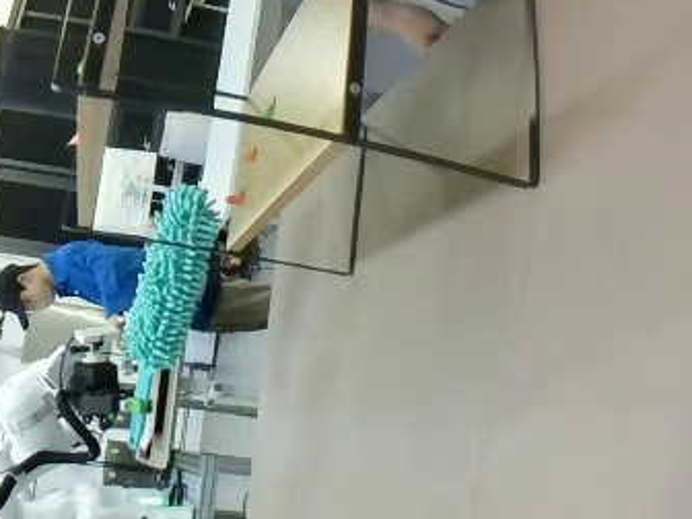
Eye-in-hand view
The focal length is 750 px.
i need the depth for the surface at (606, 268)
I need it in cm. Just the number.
46.6

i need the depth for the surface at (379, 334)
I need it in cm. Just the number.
80.6

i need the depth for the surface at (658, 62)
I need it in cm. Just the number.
44.0

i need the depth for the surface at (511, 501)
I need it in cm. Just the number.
51.2

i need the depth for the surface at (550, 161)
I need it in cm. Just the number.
55.0

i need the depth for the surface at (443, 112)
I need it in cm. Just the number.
74.4

